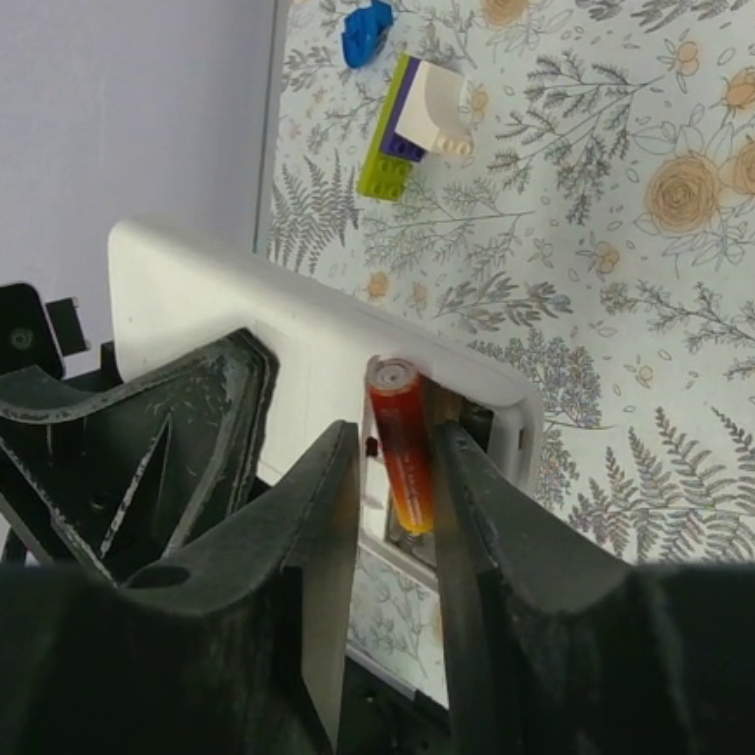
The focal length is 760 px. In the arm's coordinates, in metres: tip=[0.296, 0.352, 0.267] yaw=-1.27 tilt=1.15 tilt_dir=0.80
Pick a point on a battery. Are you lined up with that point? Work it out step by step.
Battery: at (394, 380)
Where the gripper would land if lowered vertically: (394, 438)
Gap right in the image ≈ 0.006 m
Gap up in the image ≈ 0.012 m
Image right, in the arm's axes = (cos(yaw), sin(yaw)) = (cos(-1.27), sin(-1.27)) = (0.296, -0.955)
Image up, in the arm's axes = (-sin(yaw), cos(yaw)) = (0.955, 0.296)
Move = gap right × image right + gap up × image up = 0.006 × (0.296, -0.955) + 0.012 × (0.955, 0.296) = (0.013, -0.002) m
Target = tip + move = (0.296, 0.352) + (0.013, -0.002) = (0.309, 0.350) m
Distance to move = √(0.013² + (-0.002)²) = 0.013 m
Lined up (within 0.02 m)? 0.013 < 0.02, so yes
